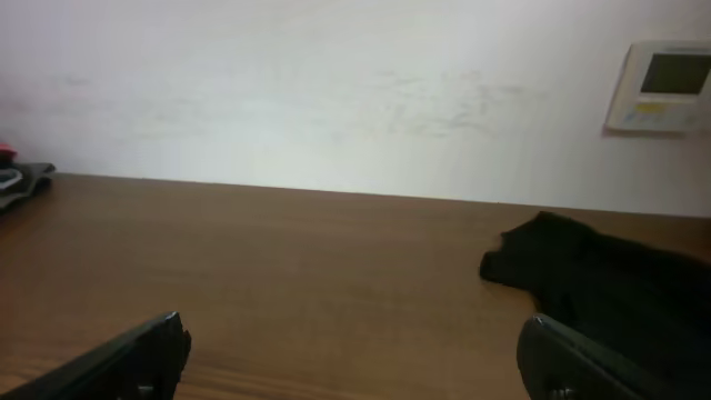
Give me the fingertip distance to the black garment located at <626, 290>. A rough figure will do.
around 0.44 m
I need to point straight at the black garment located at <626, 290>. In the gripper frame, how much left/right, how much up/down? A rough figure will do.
right 0.30 m, then down 0.19 m
